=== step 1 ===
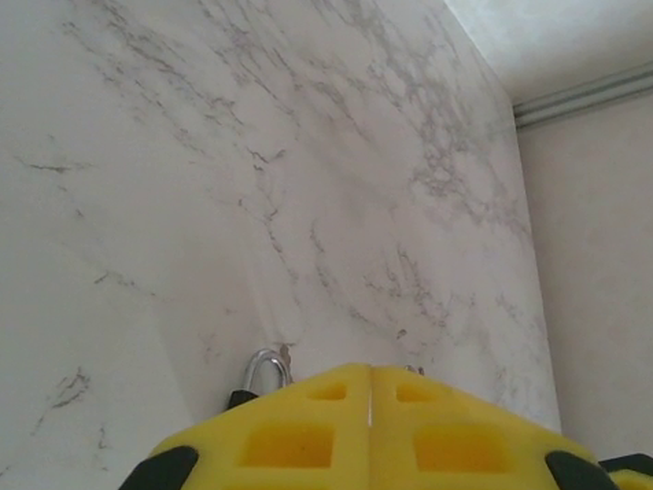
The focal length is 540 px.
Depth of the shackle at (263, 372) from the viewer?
Roughly 9.5 inches
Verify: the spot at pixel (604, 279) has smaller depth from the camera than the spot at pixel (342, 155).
Nope
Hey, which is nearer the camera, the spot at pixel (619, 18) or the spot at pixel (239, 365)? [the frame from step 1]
The spot at pixel (239, 365)
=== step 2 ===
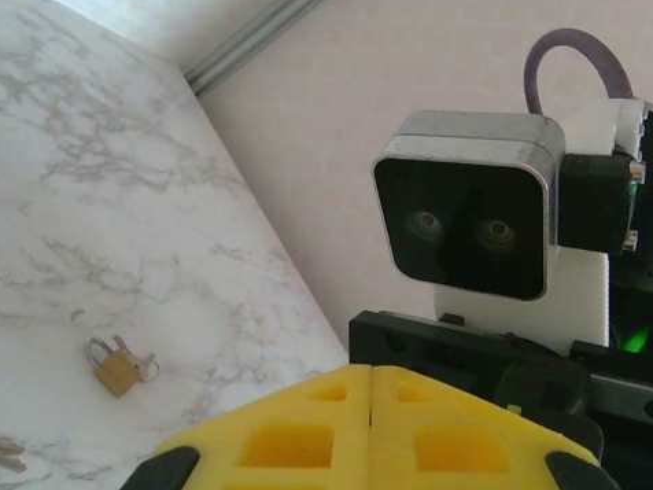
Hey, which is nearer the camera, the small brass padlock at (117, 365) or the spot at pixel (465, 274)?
The spot at pixel (465, 274)
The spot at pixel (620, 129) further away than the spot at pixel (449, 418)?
Yep
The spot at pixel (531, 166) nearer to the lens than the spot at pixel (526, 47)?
Yep
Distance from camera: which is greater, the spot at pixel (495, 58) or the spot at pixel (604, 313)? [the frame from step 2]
The spot at pixel (495, 58)
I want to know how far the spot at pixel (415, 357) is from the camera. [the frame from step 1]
Roughly 14.5 inches
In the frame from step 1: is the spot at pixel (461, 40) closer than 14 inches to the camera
Nope
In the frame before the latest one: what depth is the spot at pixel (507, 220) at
Roughly 25.1 inches
